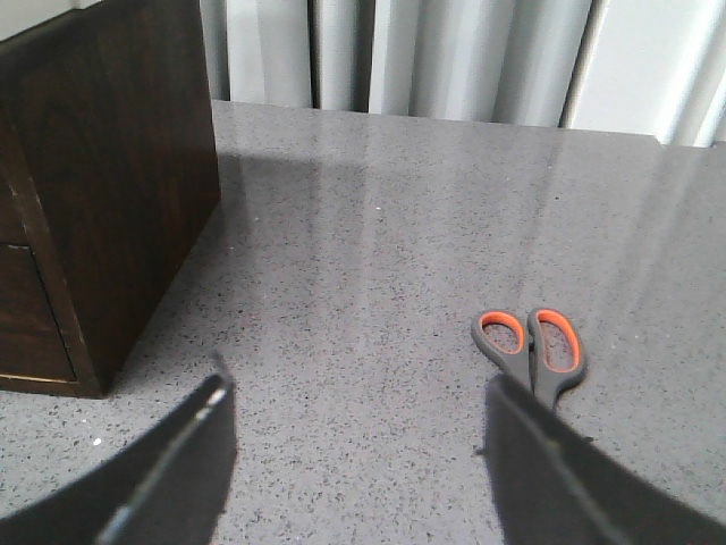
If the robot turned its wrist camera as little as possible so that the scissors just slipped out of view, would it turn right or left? left
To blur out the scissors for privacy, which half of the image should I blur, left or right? right
